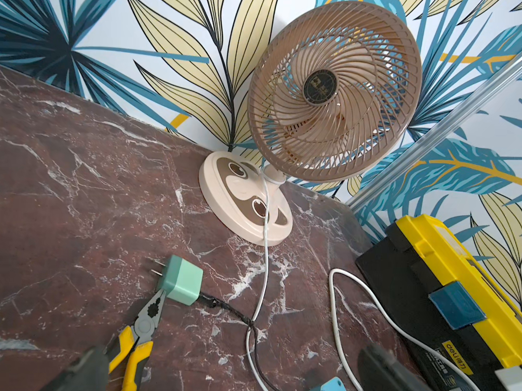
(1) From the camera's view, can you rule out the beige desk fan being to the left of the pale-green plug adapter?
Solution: yes
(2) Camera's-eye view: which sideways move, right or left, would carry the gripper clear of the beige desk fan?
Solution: left
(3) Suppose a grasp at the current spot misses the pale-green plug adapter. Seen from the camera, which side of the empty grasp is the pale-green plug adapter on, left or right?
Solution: left
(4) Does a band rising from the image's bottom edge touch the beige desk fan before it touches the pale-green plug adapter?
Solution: no
